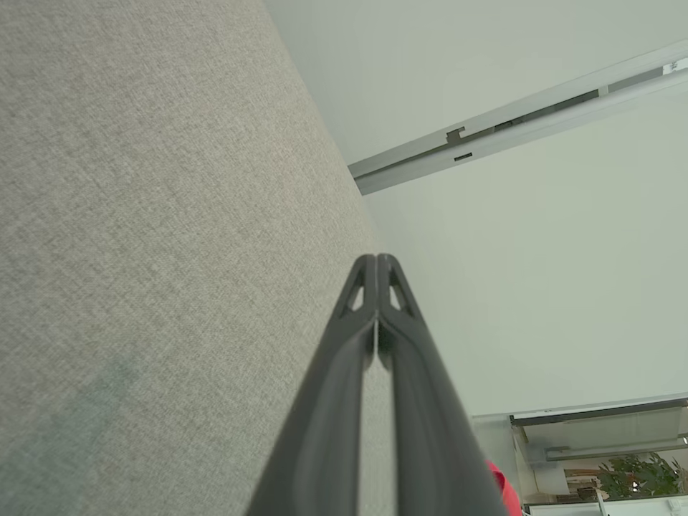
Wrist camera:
Q1. Depth to the surface at column 31, row 424, please.
A. 118 millimeters B. 246 millimeters
A1. A. 118 millimeters

Q2. how far away is the surface at column 611, row 204 from the camera in this shot
A. 661 millimeters B. 1229 millimeters
A2. A. 661 millimeters

Q3. Tell me the distance from the viewpoint to the surface at column 416, row 274.
A. 446 millimeters B. 873 millimeters C. 228 millimeters
A3. B. 873 millimeters

Q4. What distance is the surface at column 661, row 368 from the camera at?
A. 1859 millimeters B. 3793 millimeters C. 911 millimeters D. 7742 millimeters
A4. C. 911 millimeters

Q5. Between the surface at column 132, row 360 and the surface at column 17, row 269, which is nearer the lens?
A. the surface at column 17, row 269 B. the surface at column 132, row 360
A5. A. the surface at column 17, row 269

Q6. Depth reading at the surface at column 125, row 476?
A. 138 millimeters B. 82 millimeters C. 231 millimeters D. 389 millimeters
A6. A. 138 millimeters

